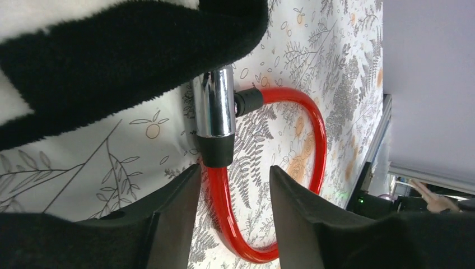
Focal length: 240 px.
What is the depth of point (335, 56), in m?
0.304
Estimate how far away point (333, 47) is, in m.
0.295
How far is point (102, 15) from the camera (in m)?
0.065
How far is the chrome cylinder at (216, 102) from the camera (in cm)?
14.2
